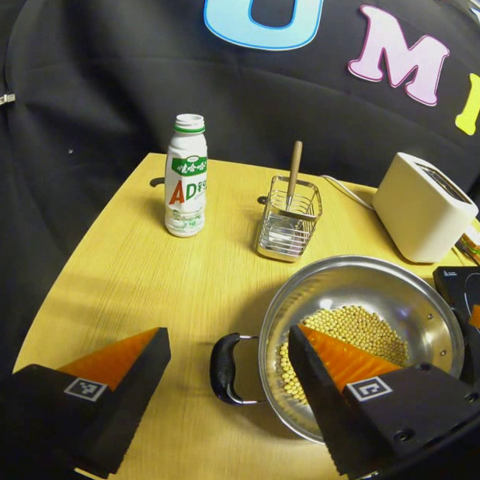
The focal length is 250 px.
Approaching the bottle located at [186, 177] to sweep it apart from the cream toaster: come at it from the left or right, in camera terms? right
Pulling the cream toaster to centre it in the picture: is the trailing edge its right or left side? right
